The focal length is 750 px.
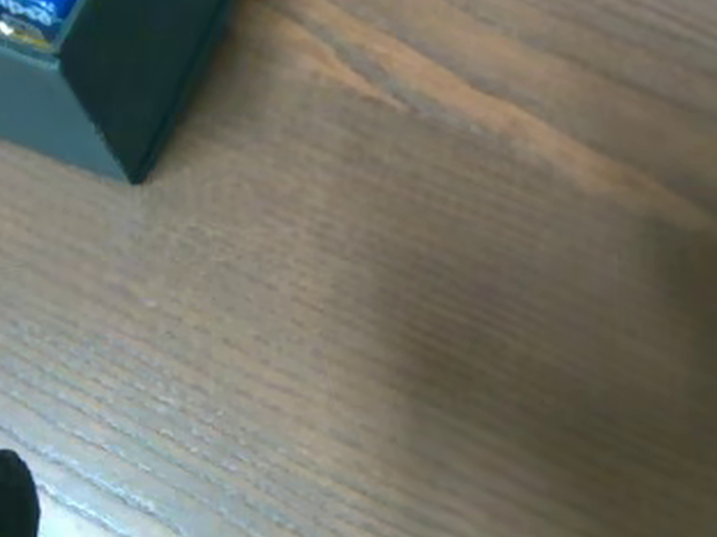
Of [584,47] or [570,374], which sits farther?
[584,47]

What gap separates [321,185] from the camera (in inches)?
9.87

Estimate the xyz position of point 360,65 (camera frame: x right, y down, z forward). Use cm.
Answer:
(0.1, -7.2, 26.4)

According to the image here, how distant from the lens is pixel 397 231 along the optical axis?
248 millimetres

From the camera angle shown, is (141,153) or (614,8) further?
(614,8)

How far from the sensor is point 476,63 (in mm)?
266

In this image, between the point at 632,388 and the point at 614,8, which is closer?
the point at 632,388

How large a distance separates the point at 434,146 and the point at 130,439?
0.135 m

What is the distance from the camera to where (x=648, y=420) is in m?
0.235

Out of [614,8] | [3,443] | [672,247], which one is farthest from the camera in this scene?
[614,8]

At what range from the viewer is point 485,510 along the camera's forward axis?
226 mm

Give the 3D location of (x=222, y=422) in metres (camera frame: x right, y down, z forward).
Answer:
(-0.041, 0.046, 0.230)

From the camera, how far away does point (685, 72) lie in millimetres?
269

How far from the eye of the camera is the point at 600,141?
260 millimetres

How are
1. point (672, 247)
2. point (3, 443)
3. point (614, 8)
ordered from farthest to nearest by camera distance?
point (614, 8), point (672, 247), point (3, 443)

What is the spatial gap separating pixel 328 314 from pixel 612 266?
9.6 centimetres

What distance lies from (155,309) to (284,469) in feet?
0.208

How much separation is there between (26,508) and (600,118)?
0.226 metres

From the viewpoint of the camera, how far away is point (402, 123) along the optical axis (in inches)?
10.16

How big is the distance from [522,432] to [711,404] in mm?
63

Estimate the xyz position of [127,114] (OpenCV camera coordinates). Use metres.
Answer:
(-0.067, -0.045, 0.219)

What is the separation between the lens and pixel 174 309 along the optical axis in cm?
23.8

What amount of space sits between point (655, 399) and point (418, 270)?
0.086 m
